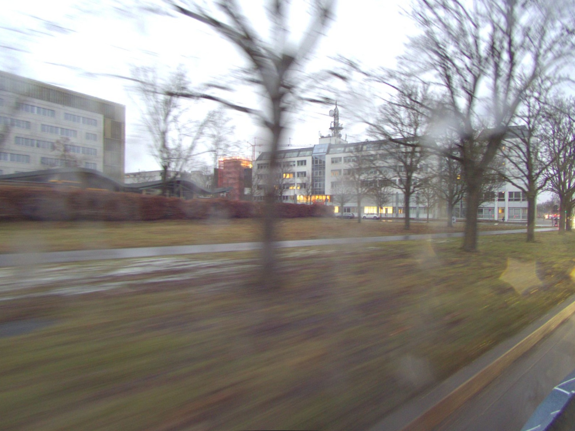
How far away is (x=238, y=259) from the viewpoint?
382 inches

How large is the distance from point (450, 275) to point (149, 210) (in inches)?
968

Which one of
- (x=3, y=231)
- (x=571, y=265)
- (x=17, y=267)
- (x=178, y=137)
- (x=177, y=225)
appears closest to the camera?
(x=17, y=267)

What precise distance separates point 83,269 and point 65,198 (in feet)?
58.6

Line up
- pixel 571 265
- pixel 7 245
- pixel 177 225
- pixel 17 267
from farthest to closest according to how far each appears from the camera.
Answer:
pixel 177 225, pixel 7 245, pixel 571 265, pixel 17 267

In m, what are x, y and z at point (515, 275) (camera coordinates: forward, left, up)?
(7.97, -5.02, -1.26)

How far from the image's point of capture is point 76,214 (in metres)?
23.2

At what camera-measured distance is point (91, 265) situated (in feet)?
27.1

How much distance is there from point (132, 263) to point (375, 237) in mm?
13595

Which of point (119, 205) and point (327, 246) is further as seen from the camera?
point (119, 205)

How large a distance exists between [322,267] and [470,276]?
3.29 meters

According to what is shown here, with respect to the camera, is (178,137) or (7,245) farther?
(178,137)

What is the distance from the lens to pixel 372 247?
44.8 ft

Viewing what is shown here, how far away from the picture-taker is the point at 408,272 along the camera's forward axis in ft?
27.9

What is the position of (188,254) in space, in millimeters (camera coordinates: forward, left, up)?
(10600, 2949, -1108)

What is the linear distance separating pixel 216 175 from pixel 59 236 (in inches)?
976

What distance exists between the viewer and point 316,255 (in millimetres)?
11021

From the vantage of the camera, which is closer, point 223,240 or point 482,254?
point 482,254

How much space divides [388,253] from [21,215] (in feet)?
69.3

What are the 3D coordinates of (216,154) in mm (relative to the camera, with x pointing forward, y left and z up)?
(39123, 7847, 6492)

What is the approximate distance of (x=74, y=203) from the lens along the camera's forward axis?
22964mm

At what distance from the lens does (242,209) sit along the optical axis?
37759 mm

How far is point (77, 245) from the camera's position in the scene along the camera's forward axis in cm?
1192
